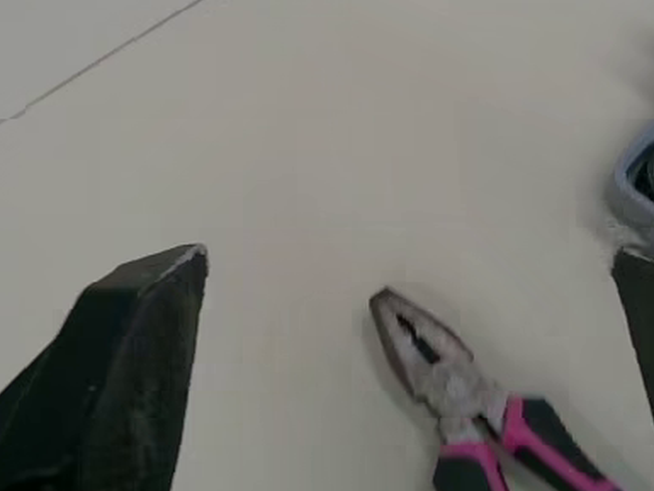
What's the range from the camera to point (2, 146)?
a. 44.7 centimetres
b. 14.4 centimetres
c. 30.6 centimetres
d. 21.0 centimetres

c.

Less than 40 centimetres between the lens and point (410, 371)?
a. No
b. Yes

b.

Could you estimate how far point (554, 203) is from the camera?
a. 57.9 centimetres
b. 27.8 centimetres
c. 120.7 centimetres
d. 13.3 centimetres

b.

what is distance between point (554, 203) and point (148, 437)
a. 7.2 centimetres
b. 13.0 centimetres
c. 23.6 centimetres
d. 42.8 centimetres

c.

Next: point (148, 437) or point (486, 393), which is closer to the camera?
a. point (148, 437)
b. point (486, 393)

a.

